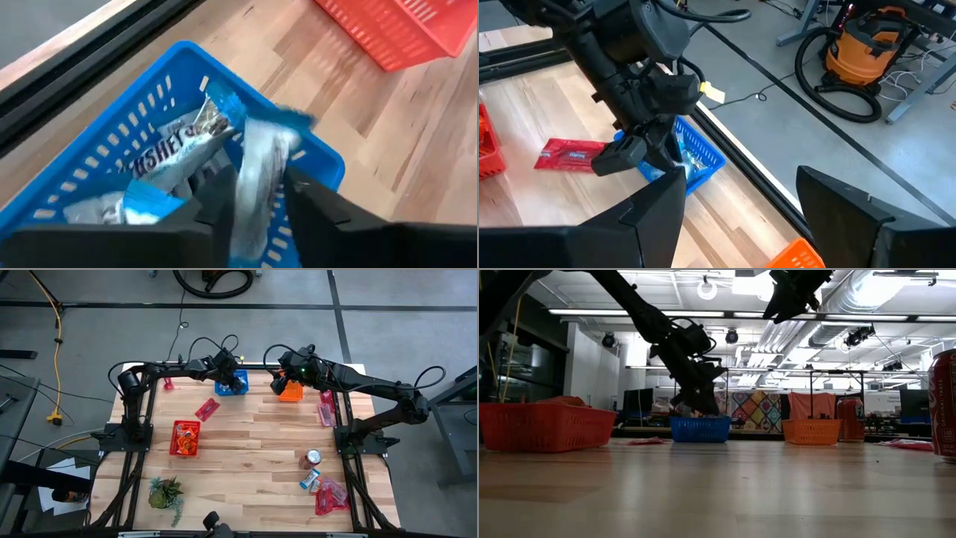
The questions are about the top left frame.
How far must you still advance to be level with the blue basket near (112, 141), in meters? About 0.012 meters.
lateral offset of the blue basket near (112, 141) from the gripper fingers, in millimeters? Left 72 millimeters.
